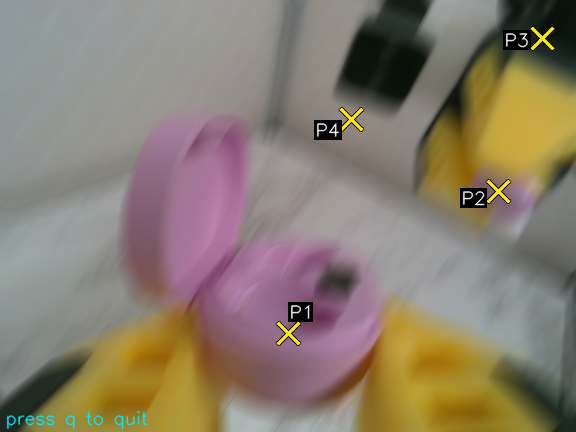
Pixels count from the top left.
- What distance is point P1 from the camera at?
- Relative to the camera, point P1 sits at a depth of 61 millimetres.
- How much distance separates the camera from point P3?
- Looking through the camera, point P3 is about 154 millimetres away.
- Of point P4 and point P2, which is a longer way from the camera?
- Of point P4 and point P2, the more distant from the viewpoint is point P4.
